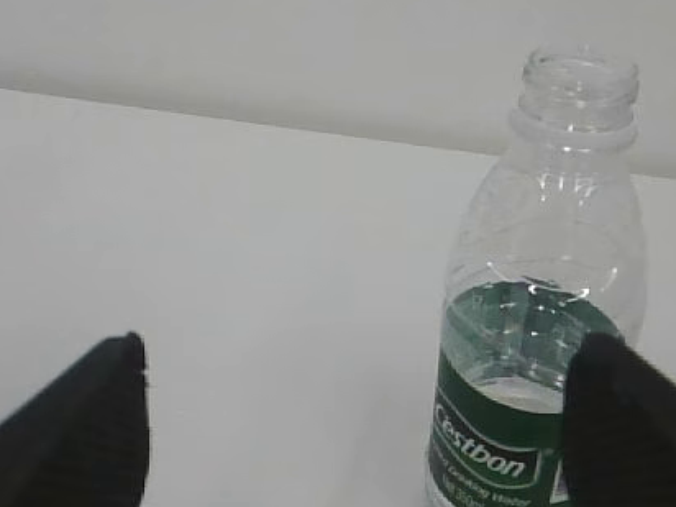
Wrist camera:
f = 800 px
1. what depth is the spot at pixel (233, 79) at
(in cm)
Estimated at 55.0cm.
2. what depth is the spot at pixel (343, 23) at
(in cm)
Estimated at 50.3cm.
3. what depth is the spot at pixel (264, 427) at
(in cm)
Estimated at 32.8cm.
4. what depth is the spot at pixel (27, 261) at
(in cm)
Estimated at 42.2cm.
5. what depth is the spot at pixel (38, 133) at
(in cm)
Estimated at 54.5cm.
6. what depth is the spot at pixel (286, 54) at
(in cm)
Estimated at 52.7cm.
